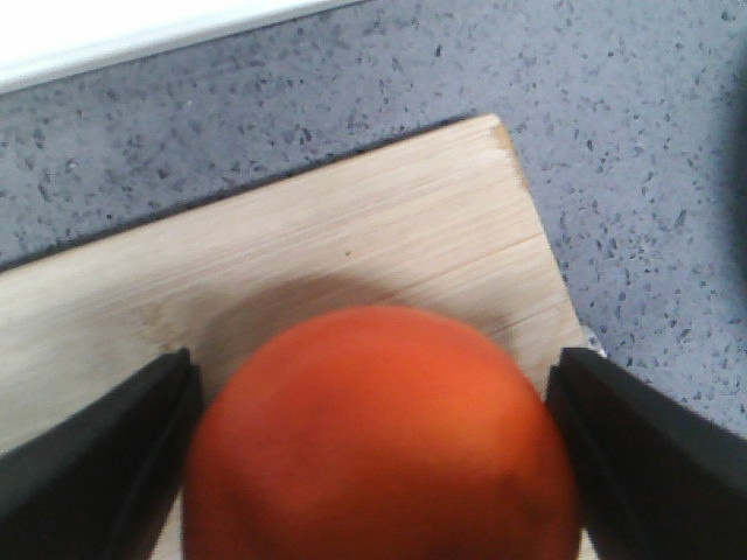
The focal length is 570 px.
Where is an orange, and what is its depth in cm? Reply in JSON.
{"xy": [379, 434], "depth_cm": 8.3}
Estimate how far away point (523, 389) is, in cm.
9.8
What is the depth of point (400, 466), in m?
0.081
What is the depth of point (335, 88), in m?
0.156
